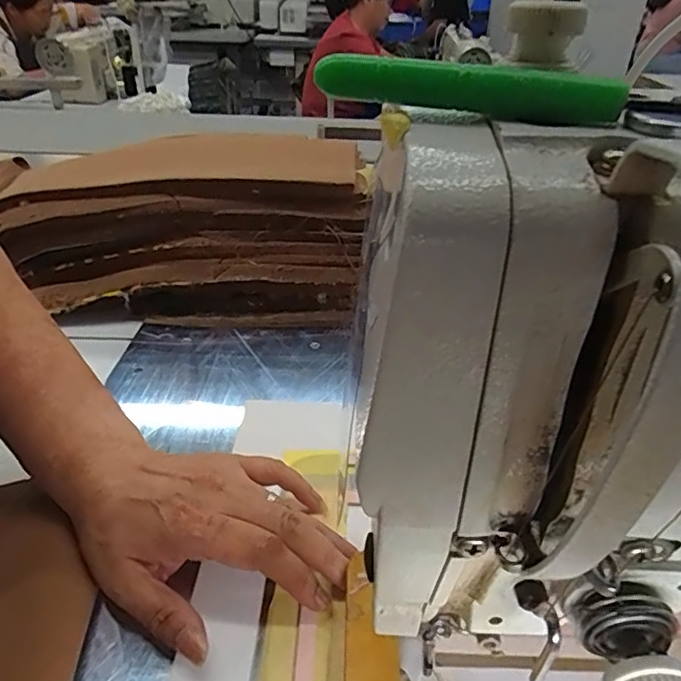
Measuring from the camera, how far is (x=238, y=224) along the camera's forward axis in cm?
56.4

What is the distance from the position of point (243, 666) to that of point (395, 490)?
0.198 m

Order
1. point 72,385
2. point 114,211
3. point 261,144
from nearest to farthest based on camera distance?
point 72,385 < point 114,211 < point 261,144

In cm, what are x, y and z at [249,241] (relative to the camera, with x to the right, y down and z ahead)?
(-9.5, -10.3, 56.2)

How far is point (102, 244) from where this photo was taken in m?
0.557

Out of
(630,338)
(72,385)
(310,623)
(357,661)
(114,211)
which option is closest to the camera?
(630,338)

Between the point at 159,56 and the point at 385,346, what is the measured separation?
2.120 m

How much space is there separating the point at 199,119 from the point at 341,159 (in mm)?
466

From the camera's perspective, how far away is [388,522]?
0.445 feet

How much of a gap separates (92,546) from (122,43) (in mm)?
2240

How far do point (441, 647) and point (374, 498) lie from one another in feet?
0.611

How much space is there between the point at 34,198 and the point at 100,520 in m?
0.406

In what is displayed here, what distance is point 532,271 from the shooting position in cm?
10.2

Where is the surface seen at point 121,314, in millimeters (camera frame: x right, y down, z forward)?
(-229, -27, 566)

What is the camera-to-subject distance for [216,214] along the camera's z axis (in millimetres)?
563

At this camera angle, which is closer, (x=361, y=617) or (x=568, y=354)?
(x=568, y=354)

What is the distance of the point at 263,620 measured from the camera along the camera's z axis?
0.942 feet

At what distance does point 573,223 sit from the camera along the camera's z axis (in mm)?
95

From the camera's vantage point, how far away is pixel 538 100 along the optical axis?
11.0 cm

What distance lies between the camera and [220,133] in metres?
1.593

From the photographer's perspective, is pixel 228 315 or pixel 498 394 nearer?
pixel 498 394

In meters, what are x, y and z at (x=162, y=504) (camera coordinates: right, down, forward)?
(-0.095, 0.088, 0.290)

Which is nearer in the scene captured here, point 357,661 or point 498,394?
point 498,394
